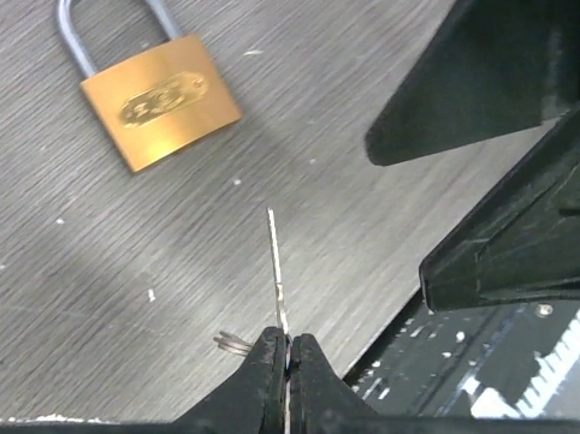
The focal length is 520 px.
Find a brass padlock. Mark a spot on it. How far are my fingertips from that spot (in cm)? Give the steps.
Where the fingertips would meet: pixel (284, 339), depth ≈ 14.9 cm
Brass padlock: pixel (160, 99), depth ≈ 26.1 cm
Ahead = object depth − fingertip depth = 26.1 − 14.9 = 11.2 cm
Right of the fingertips ≈ -6.4 cm
Down from the fingertips ≈ -10.8 cm
Total distance = √(ahead² + right² + down²) = √(11.2² + (-6.4)² + (-10.8)²) = 16.8 cm
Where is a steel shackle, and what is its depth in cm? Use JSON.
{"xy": [171, 30], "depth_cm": 27.6}
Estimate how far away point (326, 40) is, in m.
0.317
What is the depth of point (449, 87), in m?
0.175
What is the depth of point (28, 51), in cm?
25.3
